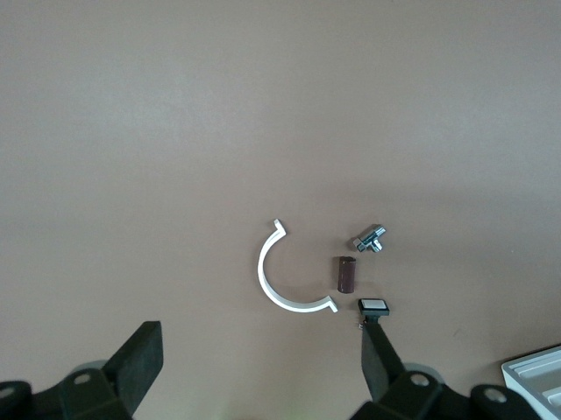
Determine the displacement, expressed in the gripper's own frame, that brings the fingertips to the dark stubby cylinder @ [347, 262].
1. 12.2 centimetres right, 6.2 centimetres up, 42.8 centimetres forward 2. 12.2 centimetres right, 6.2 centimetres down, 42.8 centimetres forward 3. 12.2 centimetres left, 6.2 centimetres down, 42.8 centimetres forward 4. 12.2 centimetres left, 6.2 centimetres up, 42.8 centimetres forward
2
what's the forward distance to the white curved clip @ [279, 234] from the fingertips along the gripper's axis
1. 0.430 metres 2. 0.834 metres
1
